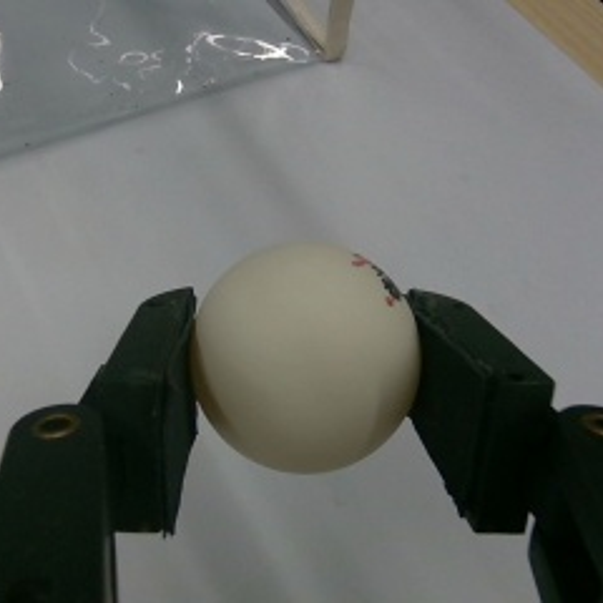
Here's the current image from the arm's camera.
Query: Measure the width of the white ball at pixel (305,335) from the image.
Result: 3.4 centimeters.
